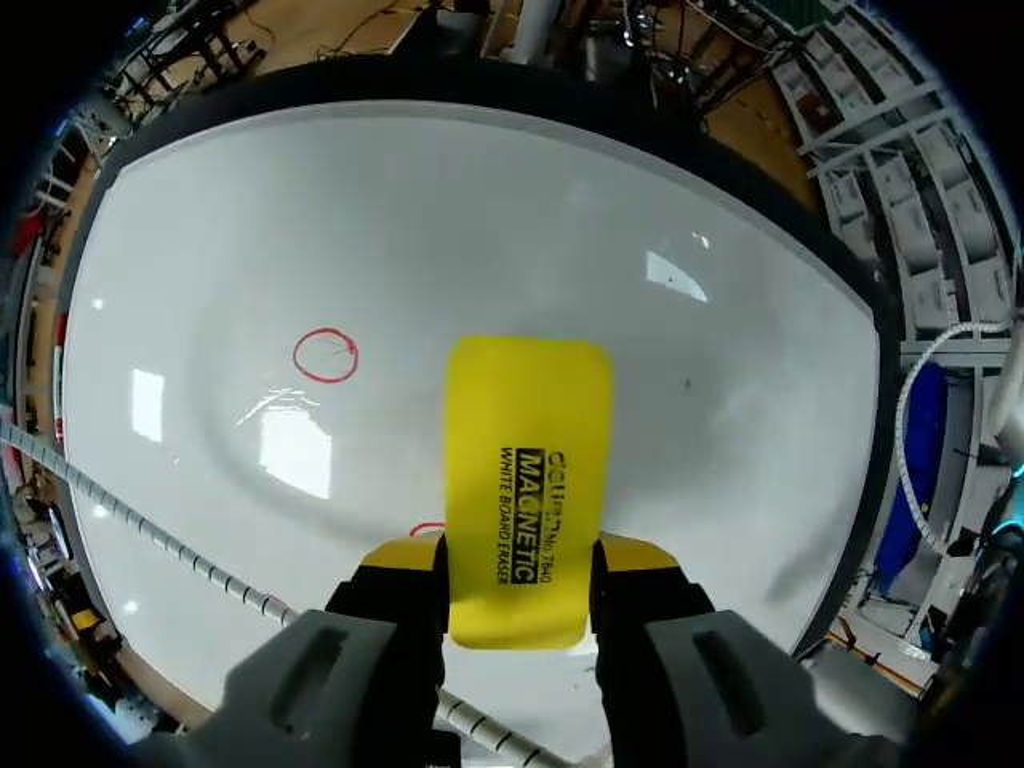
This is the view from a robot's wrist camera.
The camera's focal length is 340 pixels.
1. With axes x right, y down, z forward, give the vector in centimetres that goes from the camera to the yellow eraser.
(0.2, 0.8, 9.3)
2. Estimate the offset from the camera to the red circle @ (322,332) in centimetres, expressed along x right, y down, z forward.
(-9.3, -2.8, 13.7)
